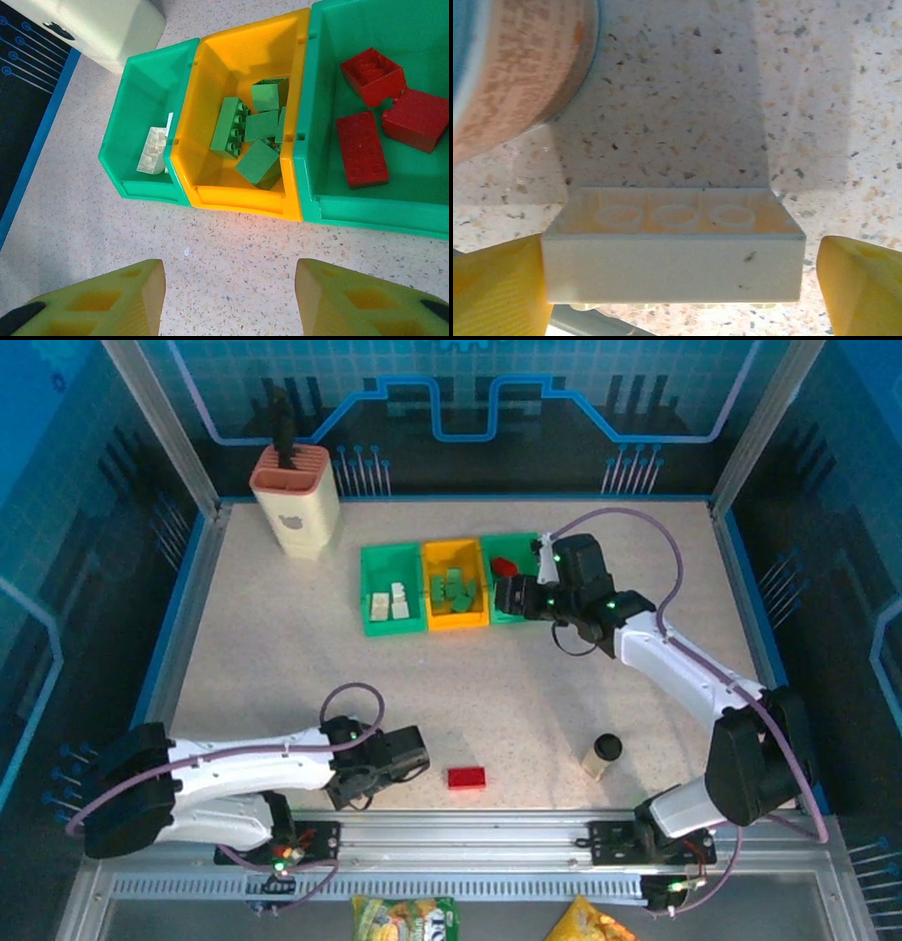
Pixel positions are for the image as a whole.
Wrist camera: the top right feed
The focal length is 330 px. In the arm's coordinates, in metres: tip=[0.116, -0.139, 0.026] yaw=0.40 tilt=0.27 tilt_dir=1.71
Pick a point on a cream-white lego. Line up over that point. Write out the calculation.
Cream-white lego: pixel (671, 268)
Going straight down, the gripper lands at: (688, 252)
Offset right in the image ~ -0.005 m
Offset up in the image ~ 0.005 m (as if seen from straight overhead; perspective puts the point's pixel below the landing spot)
Image right, in the arm's axes = (cos(yaw), sin(yaw)) = (cos(0.40), sin(0.40)) = (0.921, 0.389)
Image up, in the arm's axes = (-sin(yaw), cos(yaw)) = (-0.389, 0.921)
Move = offset right * image right + offset up * image up = -0.005 * (0.921, 0.389) + 0.005 * (-0.389, 0.921) = (-0.007, 0.003) m
Goal = tip + move = (0.116, -0.139) + (-0.007, 0.003) = (0.109, -0.136) m
Length of the move = sqrt((-0.007)**2 + 0.003**2) = 0.008 m
Lined up before moving (within 0.02 m)? 0.008 < 0.02, so yes
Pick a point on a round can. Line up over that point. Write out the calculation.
Round can: pixel (497, 39)
Going straight down, the gripper lands at: (688, 252)
Offset right in the image ~ -0.028 m
Offset up in the image ~ 0.056 m
Image right, in the arm's axes = (cos(yaw), sin(yaw)) = (cos(0.40), sin(0.40)) = (0.921, 0.389)
Image up, in the arm's axes = (-sin(yaw), cos(yaw)) = (-0.389, 0.921)
Move = offset right * image right + offset up * image up = -0.028 * (0.921, 0.389) + 0.056 * (-0.389, 0.921) = (-0.048, 0.041) m
Goal = tip + move = (0.116, -0.139) + (-0.048, 0.041) = (0.068, -0.098) m
Length of the move = sqrt((-0.048)**2 + 0.041**2) = 0.063 m
Lined up before moving (within 0.02 m)? 0.063 >= 0.02, so no
